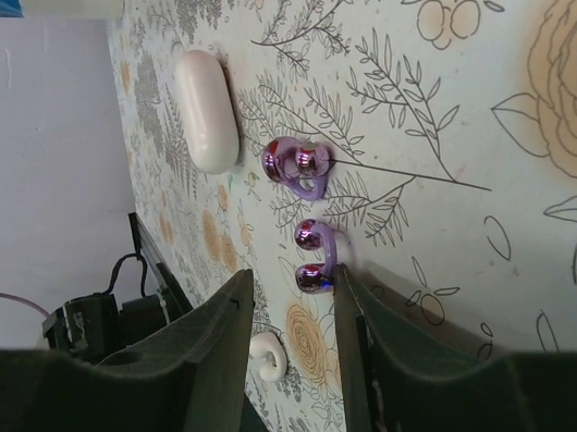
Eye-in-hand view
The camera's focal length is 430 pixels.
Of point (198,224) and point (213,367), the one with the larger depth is point (198,224).
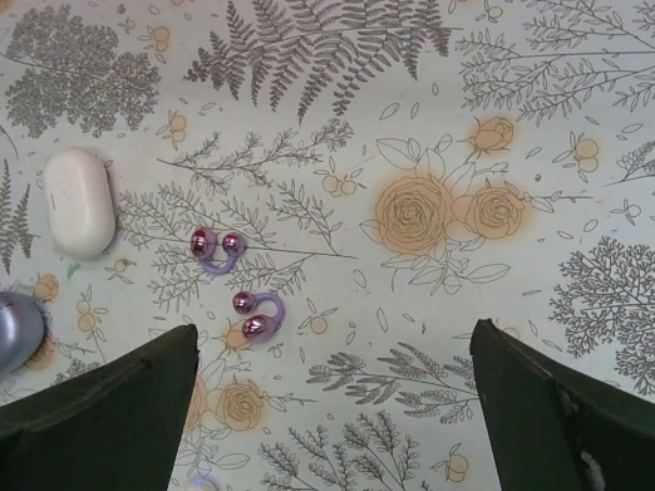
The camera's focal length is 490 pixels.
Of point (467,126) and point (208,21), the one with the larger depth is point (208,21).
